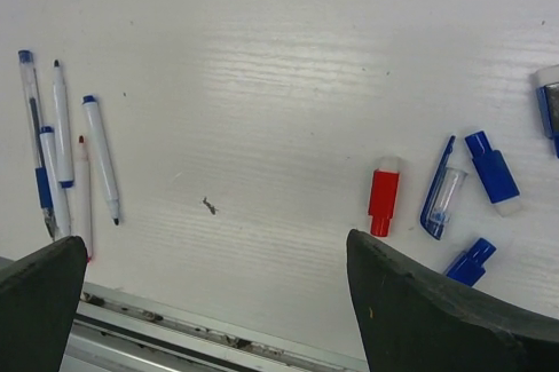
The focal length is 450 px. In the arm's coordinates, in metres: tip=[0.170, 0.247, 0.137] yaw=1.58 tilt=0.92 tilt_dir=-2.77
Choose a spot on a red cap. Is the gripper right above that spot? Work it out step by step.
Red cap: pixel (384, 187)
Spot straight below the gripper: (306, 214)
Offset right in the picture ≈ 0.043 m
Offset up in the picture ≈ 0.016 m
Picture right, in the arm's axes = (cos(yaw), sin(yaw)) = (cos(1.58), sin(1.58)) = (-0.009, 1.000)
Picture up, in the arm's axes = (-sin(yaw), cos(yaw)) = (-1.000, -0.009)
Move = offset right × picture right + offset up × picture up = 0.043 × (-0.009, 1.000) + 0.016 × (-1.000, -0.009) = (-0.016, 0.043) m
New position = tip + move = (0.170, 0.247) + (-0.016, 0.043) = (0.154, 0.290) m
Length of the move = √((-0.016)² + 0.043²) = 0.046 m
Lined up (within 0.02 m)? 0.046 ≥ 0.02, so no
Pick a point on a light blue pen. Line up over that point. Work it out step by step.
Light blue pen: pixel (25, 55)
Spot straight below the gripper: (306, 214)
Offset right in the picture ≈ -0.196 m
Offset up in the picture ≈ 0.108 m
Picture right, in the arm's axes = (cos(yaw), sin(yaw)) = (cos(1.58), sin(1.58)) = (-0.009, 1.000)
Picture up, in the arm's axes = (-sin(yaw), cos(yaw)) = (-1.000, -0.009)
Move = offset right × picture right + offset up × picture up = -0.196 × (-0.009, 1.000) + 0.108 × (-1.000, -0.009) = (-0.106, -0.197) m
New position = tip + move = (0.170, 0.247) + (-0.106, -0.197) = (0.064, 0.050) m
Length of the move = √((-0.106)² + (-0.197)²) = 0.224 m
Lined up before the move (within 0.02 m)? 0.224 ≥ 0.02, so no
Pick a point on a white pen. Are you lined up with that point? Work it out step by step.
White pen: pixel (96, 133)
Spot straight below the gripper: (306, 214)
Offset right in the picture ≈ -0.139 m
Offset up in the picture ≈ 0.051 m
Picture right, in the arm's axes = (cos(yaw), sin(yaw)) = (cos(1.58), sin(1.58)) = (-0.009, 1.000)
Picture up, in the arm's axes = (-sin(yaw), cos(yaw)) = (-1.000, -0.009)
Move = offset right × picture right + offset up × picture up = -0.139 × (-0.009, 1.000) + 0.051 × (-1.000, -0.009) = (-0.050, -0.139) m
New position = tip + move = (0.170, 0.247) + (-0.050, -0.139) = (0.120, 0.108) m
Length of the move = √((-0.050)² + (-0.139)²) = 0.148 m
Lined up (within 0.02 m)? 0.148 ≥ 0.02, so no
